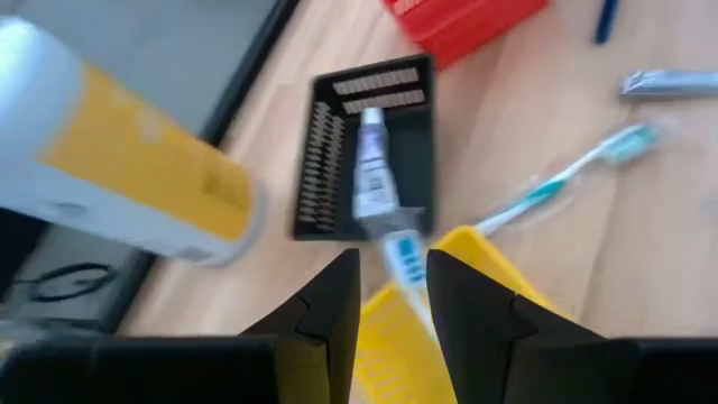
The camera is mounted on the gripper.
The vertical direction in the image that takes the gripper toward the yellow basket located at (399,366) is down.
In this photo, the way the toothbrush located at (634,140) must go, left or right, to reach the yellow basket located at (399,366) is left.
The yellow basket located at (399,366) reaches the black basket located at (389,84) after moving, by the camera's directions, 1 mm to the left, 214 mm up and 81 mm forward.
The answer for where the yellow basket located at (399,366) is vertically in the image relative to the toothbrush located at (634,140) is down.
